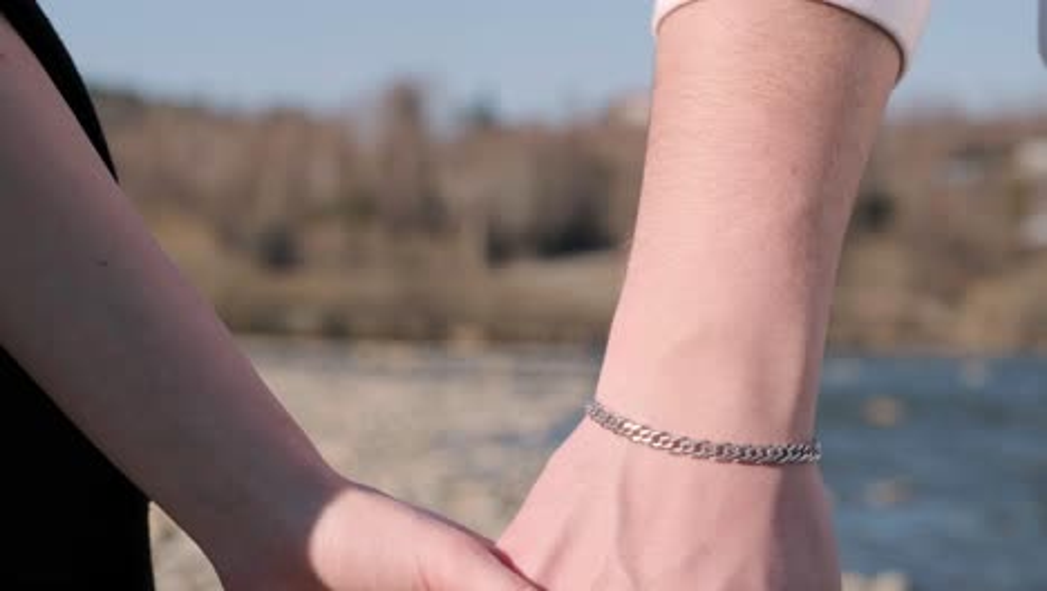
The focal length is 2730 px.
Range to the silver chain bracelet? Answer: 75 cm
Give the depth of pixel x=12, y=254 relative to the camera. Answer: 77 cm
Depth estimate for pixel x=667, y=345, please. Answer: 76 cm
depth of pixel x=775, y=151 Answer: 75 cm
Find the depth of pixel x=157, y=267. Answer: 79 cm
